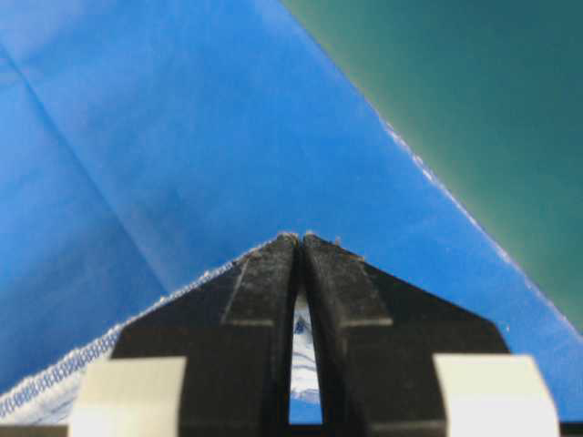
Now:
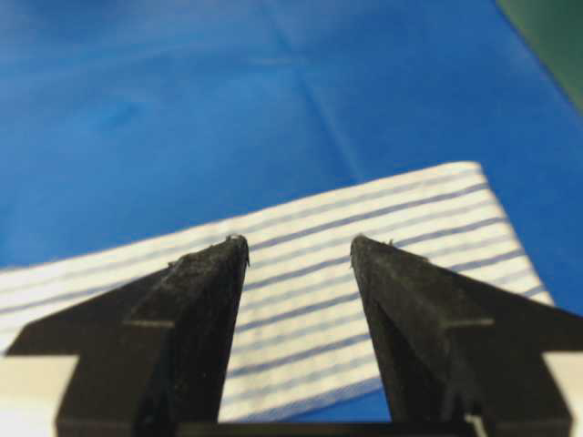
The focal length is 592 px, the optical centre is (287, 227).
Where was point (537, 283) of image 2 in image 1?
hidden
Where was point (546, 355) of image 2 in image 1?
on the gripper
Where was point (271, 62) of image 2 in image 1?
out of view
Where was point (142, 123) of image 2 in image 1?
out of view
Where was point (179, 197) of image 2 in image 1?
out of view
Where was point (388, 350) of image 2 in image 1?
on the gripper
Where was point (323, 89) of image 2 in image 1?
[44, 101]
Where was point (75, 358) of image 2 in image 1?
on the gripper
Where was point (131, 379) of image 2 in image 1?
on the gripper
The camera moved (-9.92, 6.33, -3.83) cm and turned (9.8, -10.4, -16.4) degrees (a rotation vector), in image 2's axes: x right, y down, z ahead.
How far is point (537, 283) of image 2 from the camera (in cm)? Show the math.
Same point in image 1: hidden, so can't triangulate
Depth by eye ≈ 37.0 cm
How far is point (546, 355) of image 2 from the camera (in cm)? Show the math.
Same point in image 1: it moves with the camera, so can't triangulate
Depth by eye ≈ 7.8 cm
